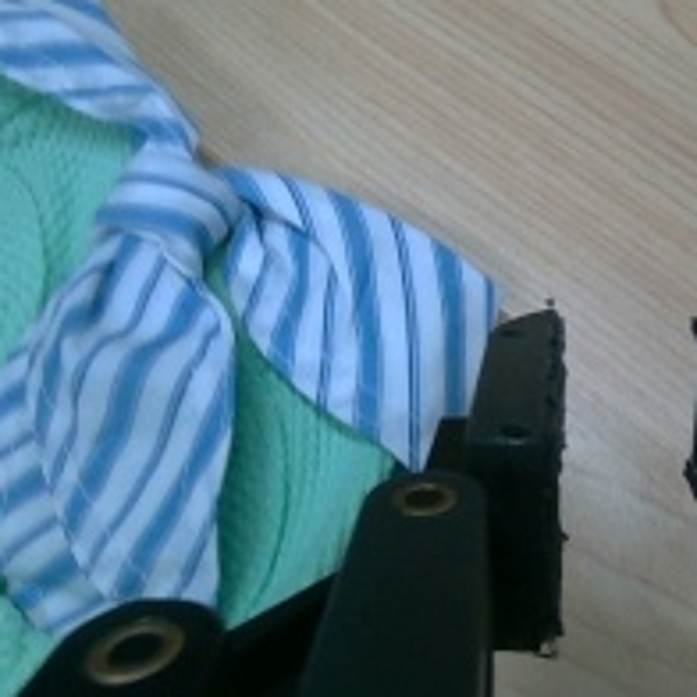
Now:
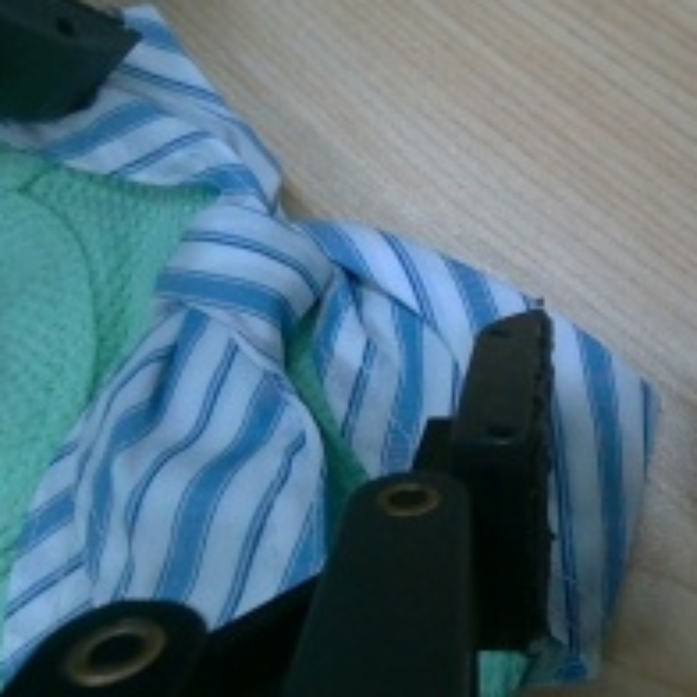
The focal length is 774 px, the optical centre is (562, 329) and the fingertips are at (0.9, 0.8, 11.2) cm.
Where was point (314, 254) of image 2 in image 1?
[227, 192]
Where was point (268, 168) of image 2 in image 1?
[191, 130]
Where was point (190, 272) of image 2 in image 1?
[126, 204]
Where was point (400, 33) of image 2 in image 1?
[306, 37]
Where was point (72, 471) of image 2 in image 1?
[25, 363]
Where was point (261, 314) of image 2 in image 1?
[185, 236]
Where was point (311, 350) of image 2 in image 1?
[222, 265]
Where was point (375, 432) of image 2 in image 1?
[267, 320]
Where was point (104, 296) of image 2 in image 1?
[52, 234]
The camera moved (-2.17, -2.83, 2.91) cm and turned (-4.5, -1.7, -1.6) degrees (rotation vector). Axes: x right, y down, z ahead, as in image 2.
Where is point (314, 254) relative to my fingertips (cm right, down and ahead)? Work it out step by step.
Same point in image 1: (227, 192)
Lens distortion: small
Without the rotation = (227, 192) rotated by (4.5, 1.7, 1.6) degrees = (253, 121)
Parallax in y = 121 - 254 = -133 px
Pixels from centre = 121 - 329 = -208 px
Depth = (focal length * move down - pixels from centre * move ahead) / parallax = (774 * (-2.83) - (-208) * 2.91) / (-133) = (-2190.42 - (-605.28)) / (-133) = -1585.14 / (-133) = 11.9 cm
Right of the camera = (x - centre x) * depth / focal length = (314 - 562) * 11.9 / 774 = -3.8 cm
Down from the camera = (y - centre y) * depth / focal length = (254 - 329) * 11.9 / 774 = -1.2 cm
From the fingertips = (right, down, depth) - fingertips = (-3.8, -1.2, 11.9) - (0.9, 0.8, 11.2) = (-4.7, -2.0, 0.7) cm
Is that point where the fingertips would close? maybe
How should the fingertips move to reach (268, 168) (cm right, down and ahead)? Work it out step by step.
Same point in image 1: (191, 130)
Lens distortion: small
Without the rotation = (191, 130) rotated by (4.5, 1.7, 1.6) degrees = (217, 57)
Parallax in y = 57 - 168 = -111 px
Pixels from centre = 57 - 329 = -272 px
Depth = (focal length * move down - pixels from centre * move ahead) / parallax = (774 * (-2.83) - (-272) * 2.91) / (-111) = (-2190.42 - (-791.52)) / (-111) = -1398.9 / (-111) = 12.6 cm
Right of the camera = (x - centre x) * depth / focal length = (268 - 562) * 12.6 / 774 = -4.8 cm
Down from the camera = (y - centre y) * depth / focal length = (168 - 329) * 12.6 / 774 = -2.6 cm
From the fingertips = (right, down, depth) - fingertips = (-4.8, -2.6, 12.6) - (0.9, 0.8, 11.2) = (-5.7, -3.4, 1.4) cm
Is that point where the fingertips would close? no
